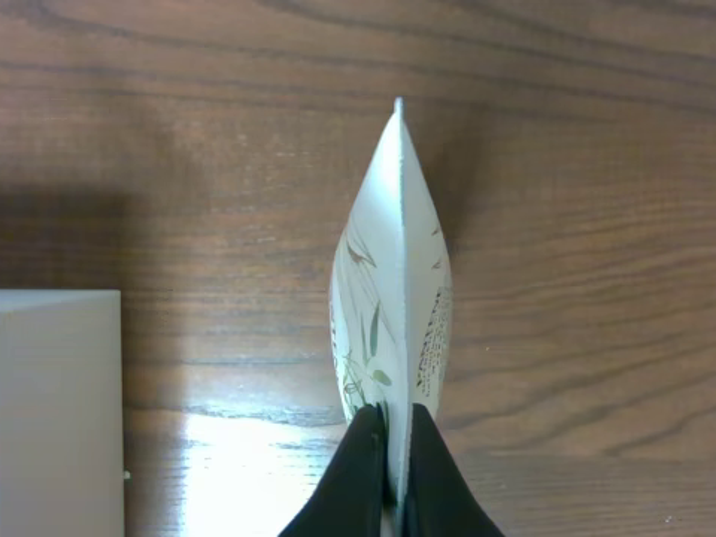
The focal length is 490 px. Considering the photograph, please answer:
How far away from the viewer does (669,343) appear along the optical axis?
0.261 meters

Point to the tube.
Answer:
(396,284)

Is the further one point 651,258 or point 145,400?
point 145,400

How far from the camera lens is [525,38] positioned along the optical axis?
0.260 m

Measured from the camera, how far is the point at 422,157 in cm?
26.6

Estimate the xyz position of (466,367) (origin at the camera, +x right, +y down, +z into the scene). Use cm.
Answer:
(6.1, 5.6, 26.9)

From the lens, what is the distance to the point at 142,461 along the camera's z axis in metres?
0.283

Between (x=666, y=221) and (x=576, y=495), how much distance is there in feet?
0.537

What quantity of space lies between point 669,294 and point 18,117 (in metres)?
0.376

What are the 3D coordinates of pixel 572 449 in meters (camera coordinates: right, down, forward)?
(0.122, 0.103, 0.266)

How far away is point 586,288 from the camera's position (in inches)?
10.35

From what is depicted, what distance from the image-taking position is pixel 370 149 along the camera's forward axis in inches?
10.53

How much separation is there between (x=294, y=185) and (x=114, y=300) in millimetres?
118

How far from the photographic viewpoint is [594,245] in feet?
0.859

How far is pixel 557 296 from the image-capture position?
26.4 cm

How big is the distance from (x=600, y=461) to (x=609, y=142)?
0.592ft
